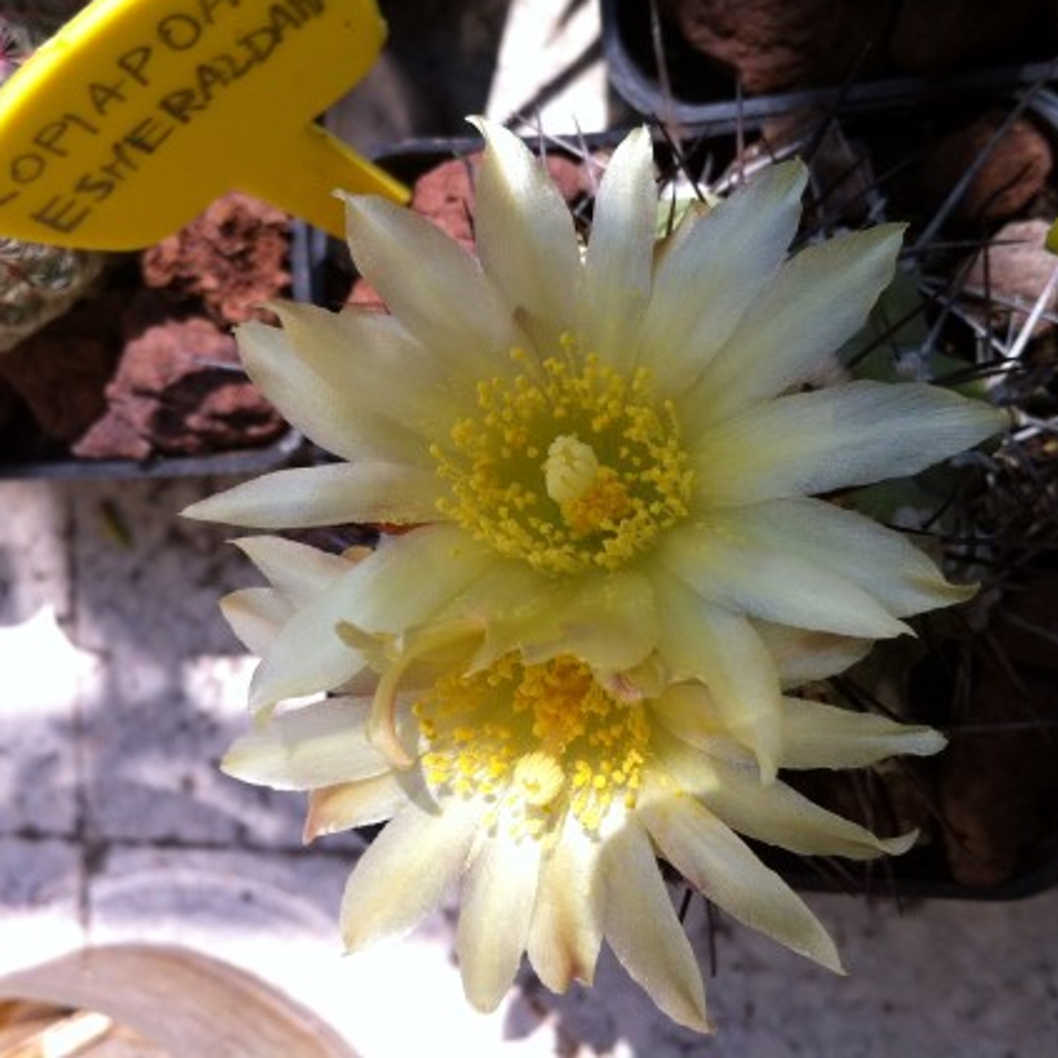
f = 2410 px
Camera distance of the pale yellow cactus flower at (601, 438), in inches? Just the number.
7.9

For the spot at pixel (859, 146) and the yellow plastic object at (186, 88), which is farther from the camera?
spot at pixel (859, 146)

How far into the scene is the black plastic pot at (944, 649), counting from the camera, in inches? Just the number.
9.5

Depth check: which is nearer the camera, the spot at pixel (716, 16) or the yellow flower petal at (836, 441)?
yellow flower petal at (836, 441)

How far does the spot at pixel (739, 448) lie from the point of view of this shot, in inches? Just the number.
7.4

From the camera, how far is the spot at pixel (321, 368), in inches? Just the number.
7.5

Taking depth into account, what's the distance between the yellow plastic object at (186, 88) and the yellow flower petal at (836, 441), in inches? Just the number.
2.7

